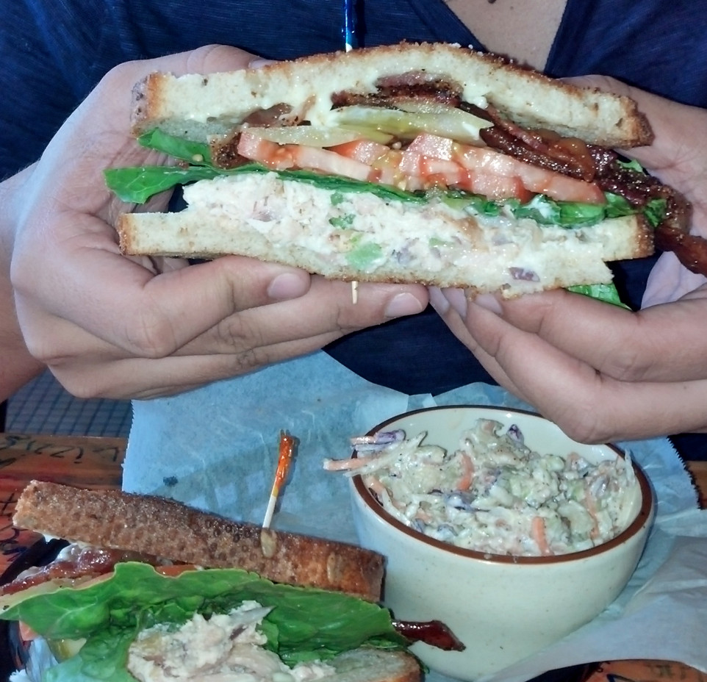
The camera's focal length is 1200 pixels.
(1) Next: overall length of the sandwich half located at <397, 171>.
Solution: 132 mm
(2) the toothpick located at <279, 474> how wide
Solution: 4 mm
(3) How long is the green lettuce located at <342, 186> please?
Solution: 131 mm
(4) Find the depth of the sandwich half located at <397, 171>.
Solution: 285 mm
